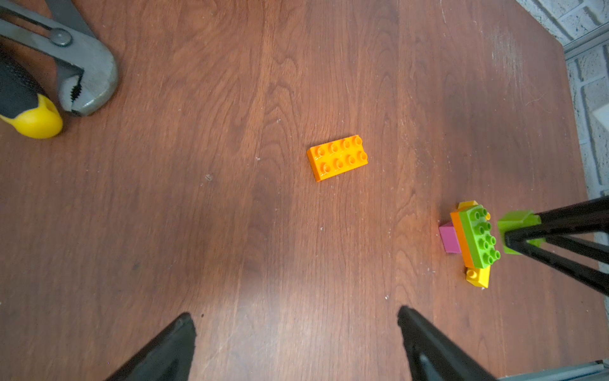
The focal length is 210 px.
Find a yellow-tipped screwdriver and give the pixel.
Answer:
(32, 119)

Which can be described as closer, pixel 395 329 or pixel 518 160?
pixel 395 329

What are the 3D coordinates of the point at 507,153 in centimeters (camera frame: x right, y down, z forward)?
(36.6, -7.0, 37.6)

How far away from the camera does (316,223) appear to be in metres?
0.213

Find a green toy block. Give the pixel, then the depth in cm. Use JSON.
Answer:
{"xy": [474, 241], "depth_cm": 25.6}

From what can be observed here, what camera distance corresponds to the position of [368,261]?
229 millimetres

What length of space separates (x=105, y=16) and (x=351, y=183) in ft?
0.824

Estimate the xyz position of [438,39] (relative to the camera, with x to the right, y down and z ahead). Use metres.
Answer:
(0.227, -0.239, 0.349)

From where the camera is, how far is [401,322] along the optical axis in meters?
0.096

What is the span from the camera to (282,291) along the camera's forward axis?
0.190 m

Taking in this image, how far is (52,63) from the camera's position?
0.495 feet

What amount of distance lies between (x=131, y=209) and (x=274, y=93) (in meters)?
0.157

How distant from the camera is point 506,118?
395mm

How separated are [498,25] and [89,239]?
0.734 m

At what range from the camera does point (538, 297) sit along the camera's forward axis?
344 millimetres

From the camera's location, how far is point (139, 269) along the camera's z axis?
154mm

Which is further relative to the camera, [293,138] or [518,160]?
[518,160]

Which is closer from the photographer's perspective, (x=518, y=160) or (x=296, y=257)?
(x=296, y=257)

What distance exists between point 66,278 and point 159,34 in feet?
0.615
